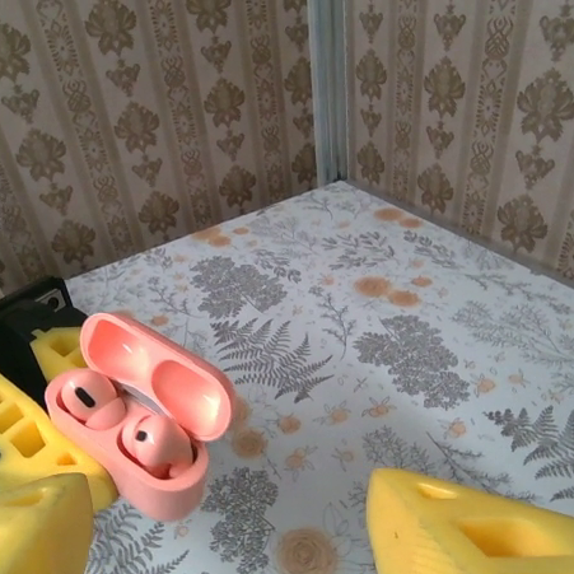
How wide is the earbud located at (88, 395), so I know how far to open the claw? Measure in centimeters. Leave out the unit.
2.1
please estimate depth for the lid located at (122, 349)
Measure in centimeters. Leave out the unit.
16.4
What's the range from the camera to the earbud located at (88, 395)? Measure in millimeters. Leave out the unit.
152
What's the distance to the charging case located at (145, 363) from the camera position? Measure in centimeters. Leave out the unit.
15.7
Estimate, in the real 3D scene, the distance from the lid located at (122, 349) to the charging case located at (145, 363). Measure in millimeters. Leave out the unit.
11
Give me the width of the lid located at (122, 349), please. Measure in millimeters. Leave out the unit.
19
